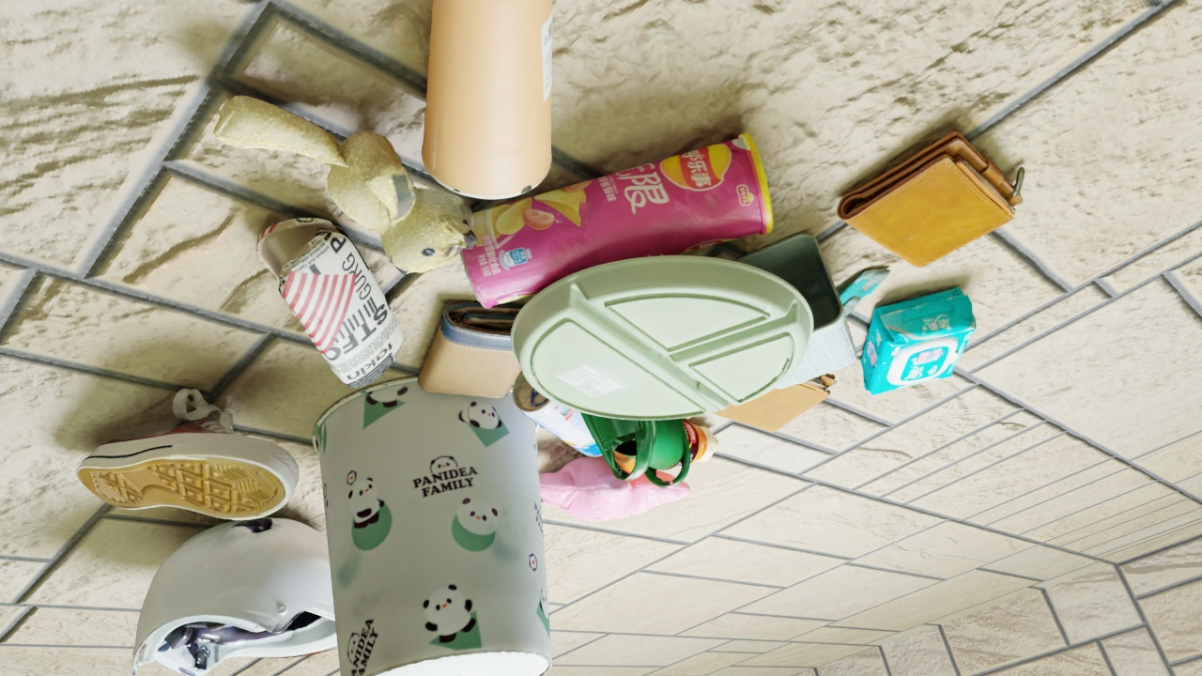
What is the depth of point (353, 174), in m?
0.48
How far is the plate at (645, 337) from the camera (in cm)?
65.4
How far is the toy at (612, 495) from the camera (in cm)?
100.2
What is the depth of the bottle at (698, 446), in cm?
95.6
